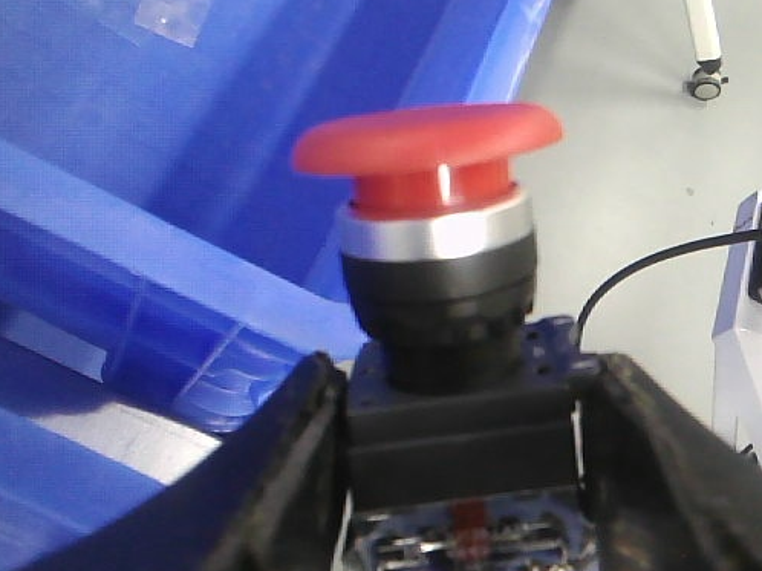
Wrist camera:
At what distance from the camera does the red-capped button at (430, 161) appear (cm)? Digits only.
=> 9.6
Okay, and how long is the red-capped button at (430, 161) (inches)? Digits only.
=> 1.2
